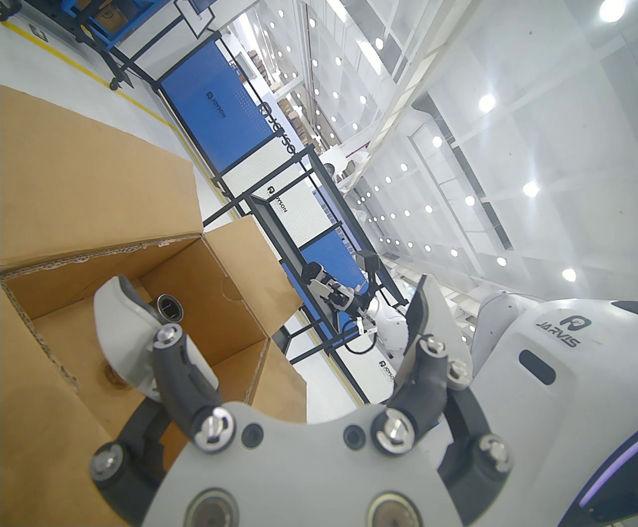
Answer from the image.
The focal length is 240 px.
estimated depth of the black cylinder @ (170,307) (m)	0.399
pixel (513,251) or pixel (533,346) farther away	pixel (513,251)
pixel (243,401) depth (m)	0.297
